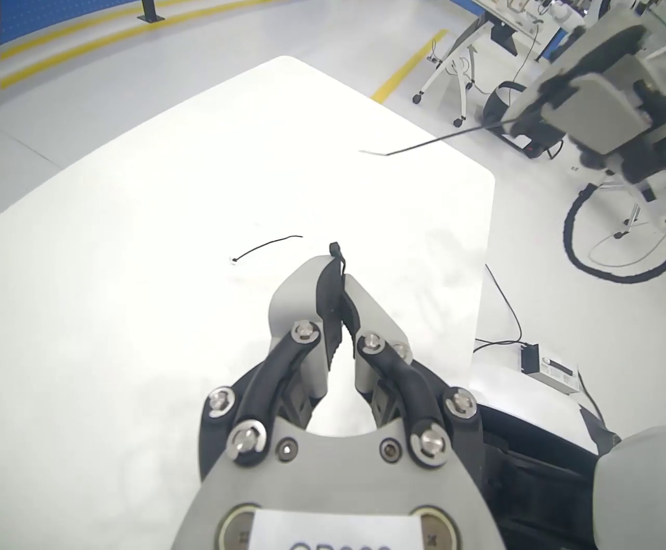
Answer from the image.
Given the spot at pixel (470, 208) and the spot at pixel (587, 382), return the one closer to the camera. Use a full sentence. Between the spot at pixel (470, 208) and the spot at pixel (587, 382), the one closer to the camera is the spot at pixel (470, 208).
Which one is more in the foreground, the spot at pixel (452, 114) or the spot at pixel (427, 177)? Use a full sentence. Of the spot at pixel (452, 114) and the spot at pixel (427, 177), the lower depth value goes to the spot at pixel (427, 177).
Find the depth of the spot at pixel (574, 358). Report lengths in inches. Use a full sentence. The distance from the camera to the spot at pixel (574, 358) comes out to 47.5 inches.
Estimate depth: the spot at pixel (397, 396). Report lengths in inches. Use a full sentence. From where the picture was taken, the spot at pixel (397, 396) is about 2.9 inches away.
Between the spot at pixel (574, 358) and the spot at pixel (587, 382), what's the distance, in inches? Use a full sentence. As the crow flies, the spot at pixel (574, 358) to the spot at pixel (587, 382) is 5.0 inches.
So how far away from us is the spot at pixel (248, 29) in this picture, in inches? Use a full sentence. The distance from the camera to the spot at pixel (248, 29) comes out to 71.9 inches.
